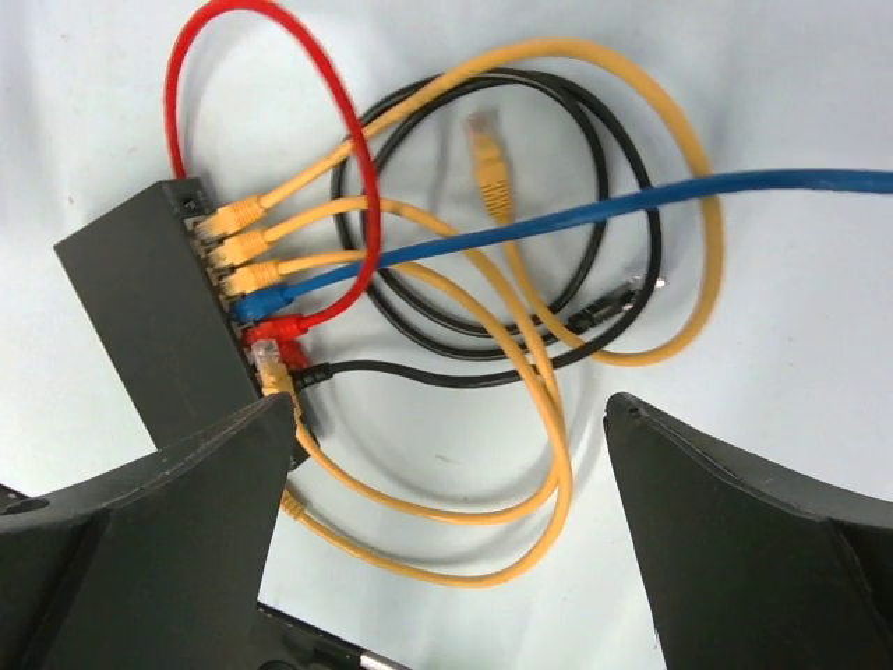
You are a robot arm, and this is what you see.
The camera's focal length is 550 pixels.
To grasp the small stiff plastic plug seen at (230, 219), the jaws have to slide left.
